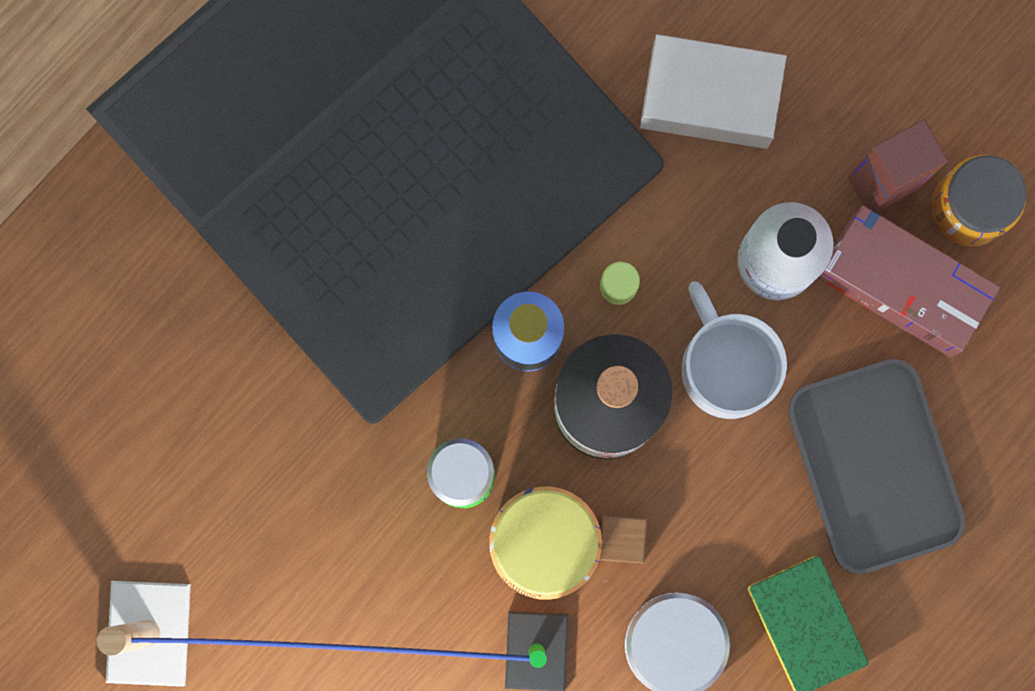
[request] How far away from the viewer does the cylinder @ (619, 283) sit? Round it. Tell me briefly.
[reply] Roughly 2.6 m.
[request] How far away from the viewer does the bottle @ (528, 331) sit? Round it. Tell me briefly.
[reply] Roughly 2.5 m.
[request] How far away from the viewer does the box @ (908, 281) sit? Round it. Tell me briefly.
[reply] Roughly 2.6 m.
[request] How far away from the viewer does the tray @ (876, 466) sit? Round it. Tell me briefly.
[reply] Roughly 2.6 m.
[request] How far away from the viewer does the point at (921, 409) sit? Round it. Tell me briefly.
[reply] Roughly 2.6 m.
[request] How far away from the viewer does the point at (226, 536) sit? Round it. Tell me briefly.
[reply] Roughly 2.6 m.
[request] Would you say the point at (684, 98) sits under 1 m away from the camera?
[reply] Nope
